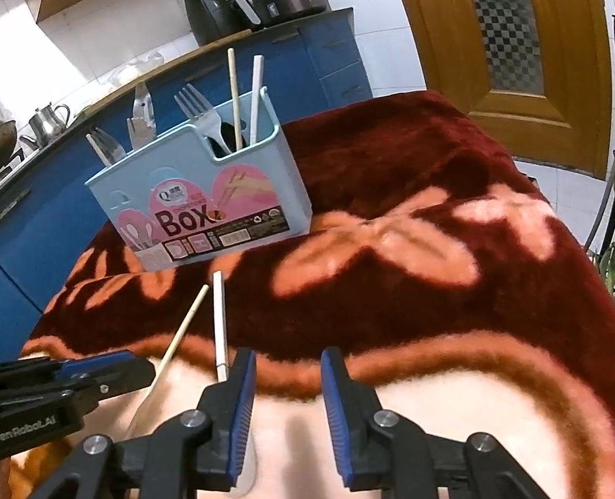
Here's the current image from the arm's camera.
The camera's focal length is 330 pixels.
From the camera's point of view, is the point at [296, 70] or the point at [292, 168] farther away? point at [296, 70]
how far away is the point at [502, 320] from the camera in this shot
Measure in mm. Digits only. 149
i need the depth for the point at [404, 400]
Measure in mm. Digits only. 137
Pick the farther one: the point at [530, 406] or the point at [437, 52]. point at [437, 52]
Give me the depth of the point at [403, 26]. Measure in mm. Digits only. 1164
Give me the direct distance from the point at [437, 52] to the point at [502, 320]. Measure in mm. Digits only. 1432
